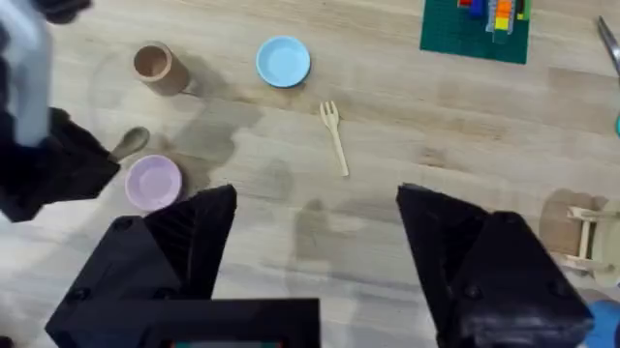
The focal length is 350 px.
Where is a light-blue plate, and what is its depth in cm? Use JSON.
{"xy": [283, 57], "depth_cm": 52.8}
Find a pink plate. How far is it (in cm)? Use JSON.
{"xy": [153, 177], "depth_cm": 50.3}
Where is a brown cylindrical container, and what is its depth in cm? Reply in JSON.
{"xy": [162, 72], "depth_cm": 47.0}
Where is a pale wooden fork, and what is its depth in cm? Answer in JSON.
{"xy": [330, 115], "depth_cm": 51.6}
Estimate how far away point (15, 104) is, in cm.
22.5
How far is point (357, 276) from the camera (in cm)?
49.2
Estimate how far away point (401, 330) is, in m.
0.483
